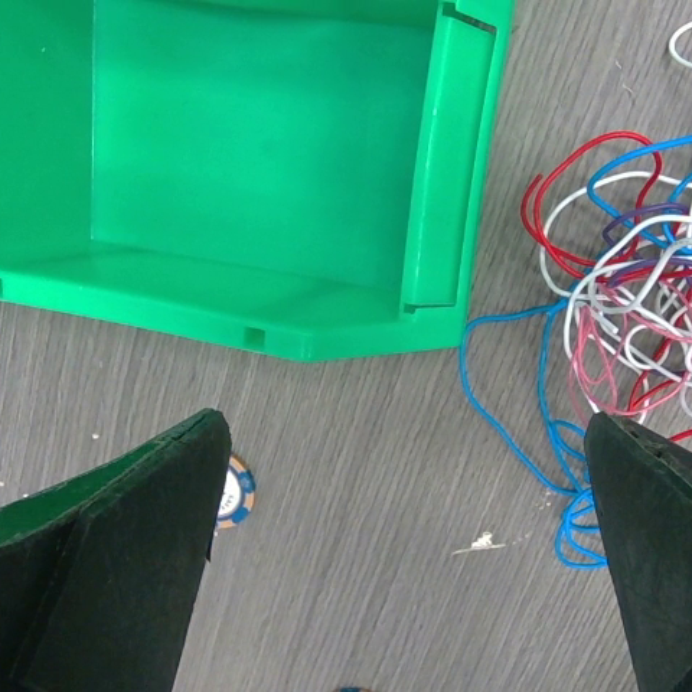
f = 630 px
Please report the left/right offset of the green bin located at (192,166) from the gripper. Left 0.093 m
